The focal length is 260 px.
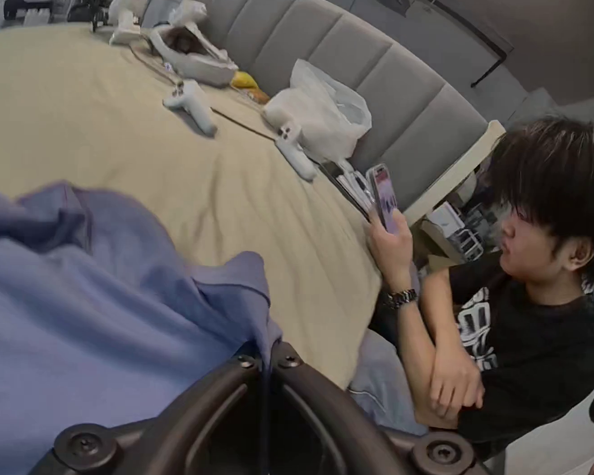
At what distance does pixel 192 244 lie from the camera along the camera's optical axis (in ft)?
0.724

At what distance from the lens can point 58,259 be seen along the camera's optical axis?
4.39 inches

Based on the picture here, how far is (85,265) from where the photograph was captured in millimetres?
118

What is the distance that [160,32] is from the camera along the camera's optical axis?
457 mm

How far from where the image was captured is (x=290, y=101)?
0.543m

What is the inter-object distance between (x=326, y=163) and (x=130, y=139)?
1.393 ft

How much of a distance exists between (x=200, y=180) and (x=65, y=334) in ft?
0.740

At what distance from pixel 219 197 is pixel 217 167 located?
0.061 metres

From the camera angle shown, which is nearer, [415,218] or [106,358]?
[106,358]

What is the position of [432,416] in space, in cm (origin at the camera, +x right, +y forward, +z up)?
(20.7, 28.4, -25.9)

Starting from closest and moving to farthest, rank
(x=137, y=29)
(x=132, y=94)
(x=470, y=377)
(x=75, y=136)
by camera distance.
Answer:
(x=75, y=136) < (x=470, y=377) < (x=132, y=94) < (x=137, y=29)

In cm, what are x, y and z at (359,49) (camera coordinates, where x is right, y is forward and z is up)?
(17.6, 53.8, 48.4)

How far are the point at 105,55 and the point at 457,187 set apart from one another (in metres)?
0.915

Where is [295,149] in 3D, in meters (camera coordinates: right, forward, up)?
(-0.001, 0.467, 0.166)

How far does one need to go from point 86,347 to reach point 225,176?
0.866 ft

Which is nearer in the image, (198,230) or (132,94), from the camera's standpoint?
(198,230)

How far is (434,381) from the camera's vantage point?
11.74 inches

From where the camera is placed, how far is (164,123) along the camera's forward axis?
1.040 ft

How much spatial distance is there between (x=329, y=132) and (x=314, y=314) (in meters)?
0.427

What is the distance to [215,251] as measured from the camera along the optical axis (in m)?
0.232

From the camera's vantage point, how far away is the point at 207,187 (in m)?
0.284

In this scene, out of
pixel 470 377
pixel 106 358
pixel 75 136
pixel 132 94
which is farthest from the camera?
pixel 132 94

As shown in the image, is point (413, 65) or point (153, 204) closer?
point (153, 204)
